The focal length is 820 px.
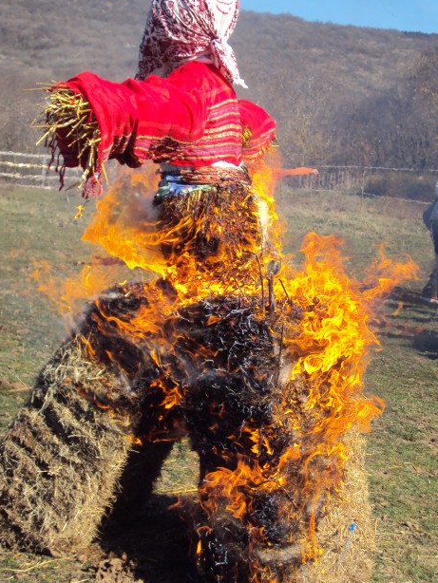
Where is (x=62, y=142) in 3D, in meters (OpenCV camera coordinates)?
(-0.60, -0.57, 3.15)

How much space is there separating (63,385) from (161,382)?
1.59 ft

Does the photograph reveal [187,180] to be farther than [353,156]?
No

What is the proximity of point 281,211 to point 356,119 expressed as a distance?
89.1 feet

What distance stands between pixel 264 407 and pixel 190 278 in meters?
0.70

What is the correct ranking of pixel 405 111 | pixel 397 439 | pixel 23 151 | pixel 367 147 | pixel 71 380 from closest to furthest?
pixel 71 380
pixel 397 439
pixel 23 151
pixel 367 147
pixel 405 111

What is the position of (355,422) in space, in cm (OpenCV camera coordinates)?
(59, 56, 351)

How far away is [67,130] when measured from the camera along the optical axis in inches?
122

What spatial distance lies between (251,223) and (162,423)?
3.26 ft

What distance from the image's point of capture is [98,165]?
315cm

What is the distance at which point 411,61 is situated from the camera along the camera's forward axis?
2926 inches

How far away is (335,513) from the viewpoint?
345cm

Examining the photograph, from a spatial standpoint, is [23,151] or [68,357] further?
[23,151]

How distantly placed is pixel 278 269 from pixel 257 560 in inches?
48.2

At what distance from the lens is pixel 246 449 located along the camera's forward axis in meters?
3.31

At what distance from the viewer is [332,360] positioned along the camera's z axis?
10.9 ft

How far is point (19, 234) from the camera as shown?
14.6m

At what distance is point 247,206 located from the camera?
12.0ft

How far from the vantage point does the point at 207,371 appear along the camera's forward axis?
133 inches

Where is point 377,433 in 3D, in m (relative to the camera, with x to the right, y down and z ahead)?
(1.20, 1.07, 6.17)

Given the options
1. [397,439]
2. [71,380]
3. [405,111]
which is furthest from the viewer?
[405,111]

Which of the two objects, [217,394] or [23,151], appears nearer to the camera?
[217,394]

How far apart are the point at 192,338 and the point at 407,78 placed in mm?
59877
